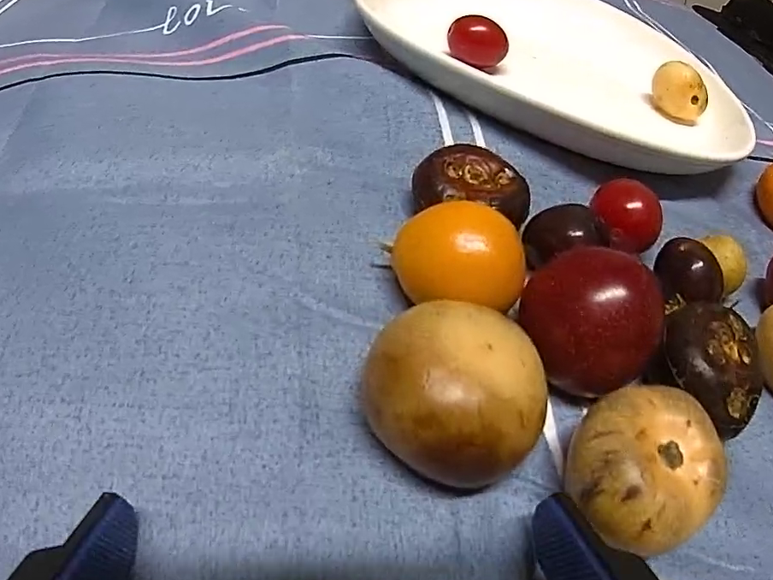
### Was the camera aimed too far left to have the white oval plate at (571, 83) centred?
yes

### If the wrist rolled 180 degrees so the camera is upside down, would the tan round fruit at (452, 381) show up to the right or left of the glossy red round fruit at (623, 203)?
right

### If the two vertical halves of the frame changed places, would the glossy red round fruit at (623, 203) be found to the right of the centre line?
no

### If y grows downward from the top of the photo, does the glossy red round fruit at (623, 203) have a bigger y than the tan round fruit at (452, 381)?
no

